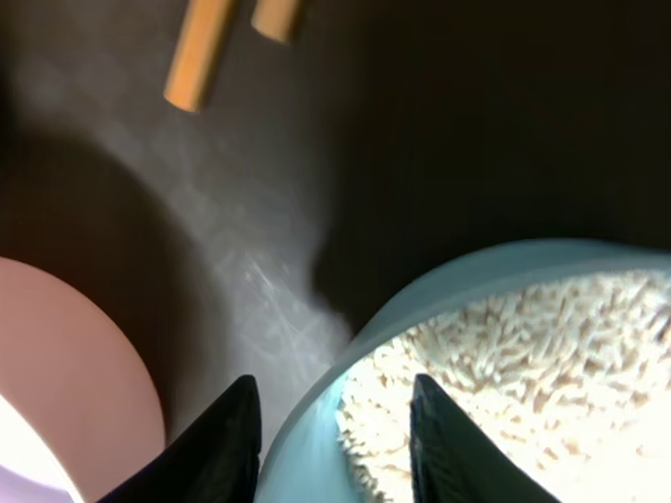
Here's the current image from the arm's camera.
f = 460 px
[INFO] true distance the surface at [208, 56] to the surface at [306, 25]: 2.4cm
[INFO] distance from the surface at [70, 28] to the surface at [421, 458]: 12.3cm
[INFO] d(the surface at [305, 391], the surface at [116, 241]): 6.6cm
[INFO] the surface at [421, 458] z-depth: 8.2cm
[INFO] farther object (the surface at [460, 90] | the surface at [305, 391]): the surface at [305, 391]
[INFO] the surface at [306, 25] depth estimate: 9.8cm
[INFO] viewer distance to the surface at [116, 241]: 12.2cm
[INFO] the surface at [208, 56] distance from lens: 10.3cm
